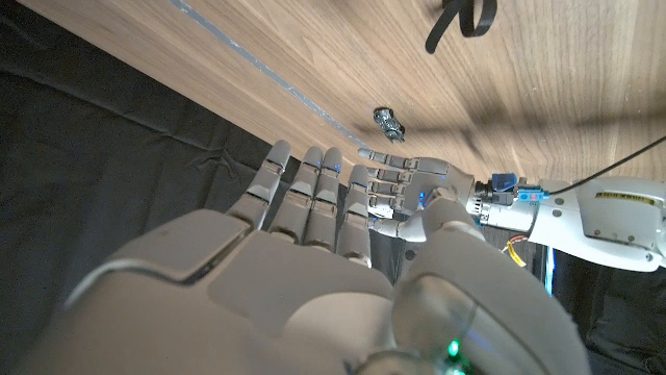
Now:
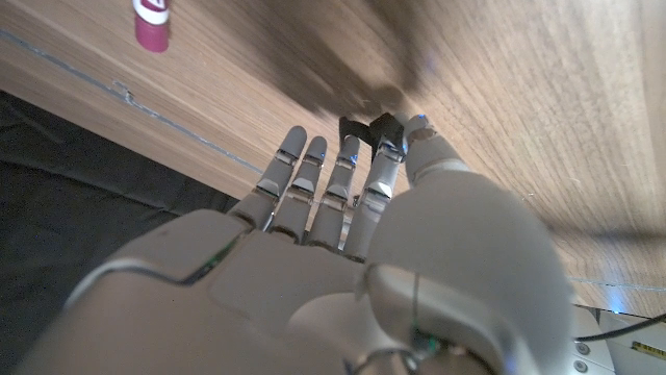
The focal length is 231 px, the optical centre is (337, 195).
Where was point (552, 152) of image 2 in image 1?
[564, 39]
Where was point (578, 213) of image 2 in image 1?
[564, 106]
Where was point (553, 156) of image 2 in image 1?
[563, 44]
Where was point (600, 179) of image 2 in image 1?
[590, 66]
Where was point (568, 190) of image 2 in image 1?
[564, 80]
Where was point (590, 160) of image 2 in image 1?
[589, 46]
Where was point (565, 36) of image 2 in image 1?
out of view
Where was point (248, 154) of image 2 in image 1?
[279, 60]
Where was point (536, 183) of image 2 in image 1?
[542, 76]
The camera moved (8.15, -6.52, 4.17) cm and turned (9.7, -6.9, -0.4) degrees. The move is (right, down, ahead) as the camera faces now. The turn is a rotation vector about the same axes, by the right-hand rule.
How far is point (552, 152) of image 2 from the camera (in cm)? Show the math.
Match in image 1: (564, 39)
Lens distortion: small, but non-square pixels can throw off triangulation
Depth ≈ 15.6 cm
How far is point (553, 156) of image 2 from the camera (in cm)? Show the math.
Match in image 1: (563, 44)
Lens distortion: small, but non-square pixels can throw off triangulation
Depth ≈ 15.9 cm
